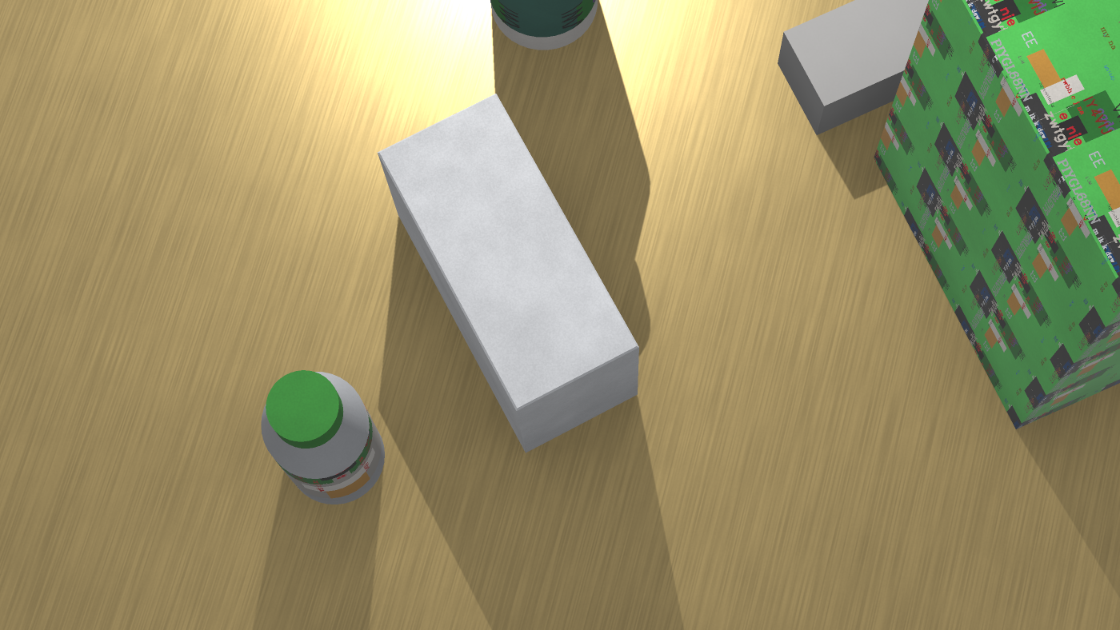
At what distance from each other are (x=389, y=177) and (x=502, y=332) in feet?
0.29

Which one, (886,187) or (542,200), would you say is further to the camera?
(886,187)

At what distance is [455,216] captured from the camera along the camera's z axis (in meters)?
0.82

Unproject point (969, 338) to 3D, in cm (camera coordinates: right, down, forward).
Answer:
(18.8, 1.1, 88.3)

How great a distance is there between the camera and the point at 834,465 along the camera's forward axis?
870mm

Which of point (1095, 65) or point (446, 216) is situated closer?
point (1095, 65)

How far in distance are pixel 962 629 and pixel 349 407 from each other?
28.7cm

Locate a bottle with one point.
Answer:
[322,436]

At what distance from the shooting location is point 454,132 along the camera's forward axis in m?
0.83

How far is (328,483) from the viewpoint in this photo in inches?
32.56

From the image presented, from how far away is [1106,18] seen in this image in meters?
0.71

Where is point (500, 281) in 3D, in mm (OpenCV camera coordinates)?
(-25, -14, 813)

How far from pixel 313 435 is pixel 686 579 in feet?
0.61

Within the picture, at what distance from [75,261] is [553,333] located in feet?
0.82

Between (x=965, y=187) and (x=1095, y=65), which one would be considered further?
(x=965, y=187)

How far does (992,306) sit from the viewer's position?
0.83m

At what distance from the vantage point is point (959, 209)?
81.8 cm

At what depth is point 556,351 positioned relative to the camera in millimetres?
803
